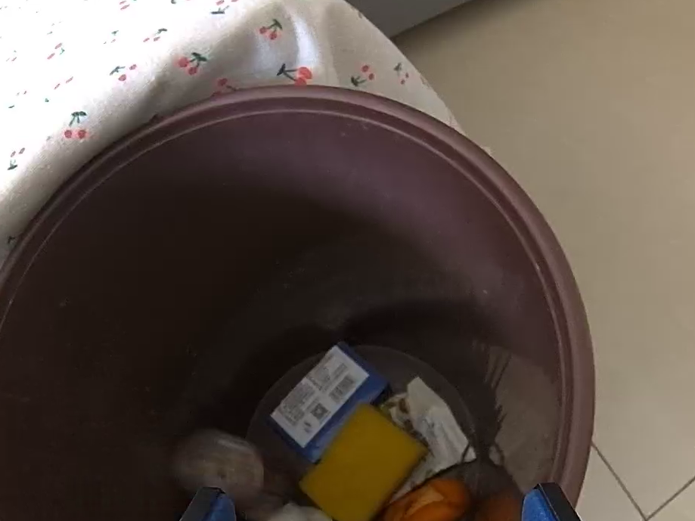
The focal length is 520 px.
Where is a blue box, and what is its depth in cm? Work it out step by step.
Pixel: (326, 401)
Endpoints: (288, 440), (364, 362)
Span in pixels = sqrt((364 - 288)^2 + (440 - 362)^2) = 109 px
Real span: about 8.5 cm
Depth = focal length * real span / span in pixels = 520 * 8.5 / 109 = 40.6 cm
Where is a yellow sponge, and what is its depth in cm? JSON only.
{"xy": [363, 465], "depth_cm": 36.7}
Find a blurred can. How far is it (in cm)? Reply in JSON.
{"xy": [218, 461], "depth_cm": 32.3}
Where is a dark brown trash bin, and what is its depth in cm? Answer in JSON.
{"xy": [92, 256], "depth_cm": 22.2}
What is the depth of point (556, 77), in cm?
43.6
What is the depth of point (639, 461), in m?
0.326
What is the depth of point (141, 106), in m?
0.192
